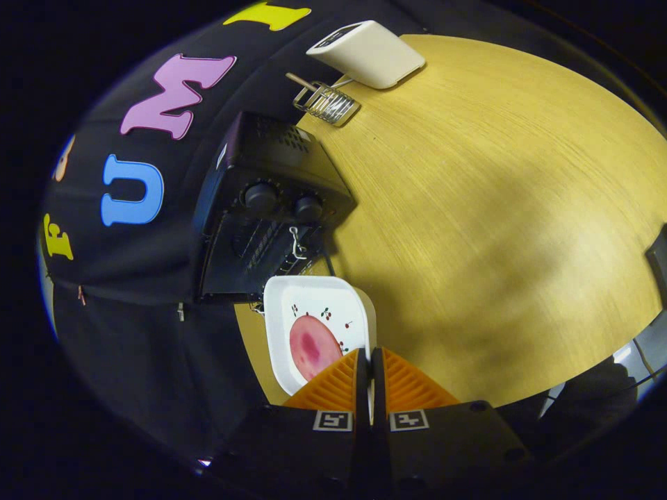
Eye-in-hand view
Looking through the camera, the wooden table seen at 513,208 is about 16.9 cm away.
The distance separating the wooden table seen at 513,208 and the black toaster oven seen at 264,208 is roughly 26.1 cm.
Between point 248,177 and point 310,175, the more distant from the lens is point 310,175.
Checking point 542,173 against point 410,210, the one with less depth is point 542,173.
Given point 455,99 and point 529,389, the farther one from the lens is point 455,99.
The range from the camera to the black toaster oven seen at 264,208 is 24.0 cm.
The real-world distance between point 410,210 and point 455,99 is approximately 20.0 cm.
